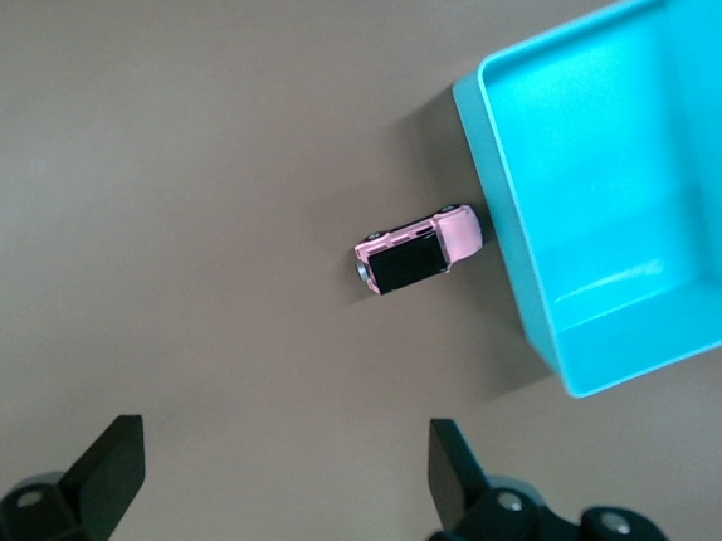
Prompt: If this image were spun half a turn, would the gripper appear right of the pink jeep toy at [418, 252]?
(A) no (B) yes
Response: (B)

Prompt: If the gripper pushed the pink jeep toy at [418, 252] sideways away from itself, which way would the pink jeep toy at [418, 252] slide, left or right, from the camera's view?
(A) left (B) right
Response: (B)

